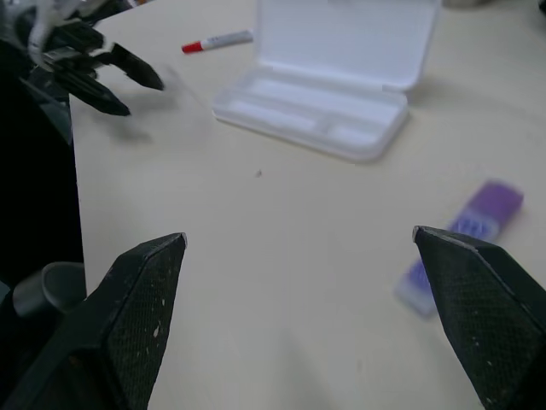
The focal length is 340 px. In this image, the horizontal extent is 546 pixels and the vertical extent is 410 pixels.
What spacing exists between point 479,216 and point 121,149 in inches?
13.51

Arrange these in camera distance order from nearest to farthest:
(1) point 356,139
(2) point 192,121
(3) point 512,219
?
(3) point 512,219 < (1) point 356,139 < (2) point 192,121

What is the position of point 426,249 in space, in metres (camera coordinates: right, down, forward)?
(0.045, 0.013, 0.097)

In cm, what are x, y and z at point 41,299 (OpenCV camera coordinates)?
(-26.9, 11.1, 39.4)

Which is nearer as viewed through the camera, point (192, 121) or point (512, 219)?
point (512, 219)

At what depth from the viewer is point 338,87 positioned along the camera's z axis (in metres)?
0.344

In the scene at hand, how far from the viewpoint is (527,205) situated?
23.2 cm

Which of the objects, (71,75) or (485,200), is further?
(71,75)

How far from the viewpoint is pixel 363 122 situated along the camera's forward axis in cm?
30.5

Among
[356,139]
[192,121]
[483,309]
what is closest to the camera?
[483,309]

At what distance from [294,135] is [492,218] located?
174 millimetres

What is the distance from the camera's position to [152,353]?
74mm

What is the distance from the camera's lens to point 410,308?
0.657 ft

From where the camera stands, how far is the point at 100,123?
1.372 feet

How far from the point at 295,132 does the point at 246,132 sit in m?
0.052

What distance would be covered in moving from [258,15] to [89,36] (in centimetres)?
18.2

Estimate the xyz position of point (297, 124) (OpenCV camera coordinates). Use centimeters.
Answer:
(2.7, -7.8, 32.4)

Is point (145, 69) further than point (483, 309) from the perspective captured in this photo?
Yes

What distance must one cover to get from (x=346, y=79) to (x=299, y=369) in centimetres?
28.4

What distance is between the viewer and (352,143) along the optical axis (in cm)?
28.7

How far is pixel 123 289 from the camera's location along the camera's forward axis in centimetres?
6.6

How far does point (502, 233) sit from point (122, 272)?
0.240 meters

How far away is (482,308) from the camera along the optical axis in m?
0.070
